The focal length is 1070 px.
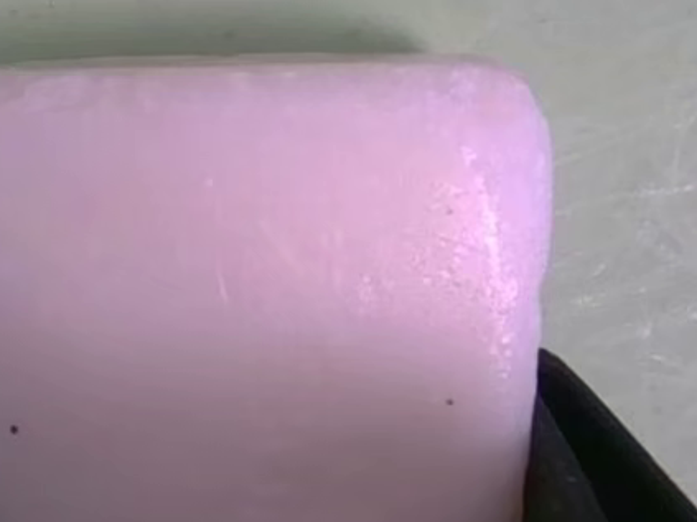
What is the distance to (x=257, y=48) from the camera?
0.394 ft

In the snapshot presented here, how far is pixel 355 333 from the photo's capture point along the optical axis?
10.8 centimetres

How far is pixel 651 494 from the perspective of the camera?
109 mm

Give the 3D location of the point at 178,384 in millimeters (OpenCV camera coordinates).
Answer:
(-17, 12, 105)

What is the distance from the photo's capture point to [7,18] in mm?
113

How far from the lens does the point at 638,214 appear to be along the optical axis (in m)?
0.134

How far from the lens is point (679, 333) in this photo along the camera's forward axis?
13.8cm

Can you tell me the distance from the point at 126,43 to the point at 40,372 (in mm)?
38

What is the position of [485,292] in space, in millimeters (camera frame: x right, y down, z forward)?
(13, 3, 111)

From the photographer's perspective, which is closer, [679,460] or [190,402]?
[190,402]

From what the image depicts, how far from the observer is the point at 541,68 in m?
0.128

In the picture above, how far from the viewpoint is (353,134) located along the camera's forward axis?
0.106 meters

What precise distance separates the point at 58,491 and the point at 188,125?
39mm

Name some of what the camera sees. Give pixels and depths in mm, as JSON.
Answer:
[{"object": "pale pink-white block", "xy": [216, 458], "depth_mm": 107}]

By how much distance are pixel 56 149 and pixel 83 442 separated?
2.9 cm

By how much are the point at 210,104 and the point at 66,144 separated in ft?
0.046

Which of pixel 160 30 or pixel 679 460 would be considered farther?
pixel 679 460
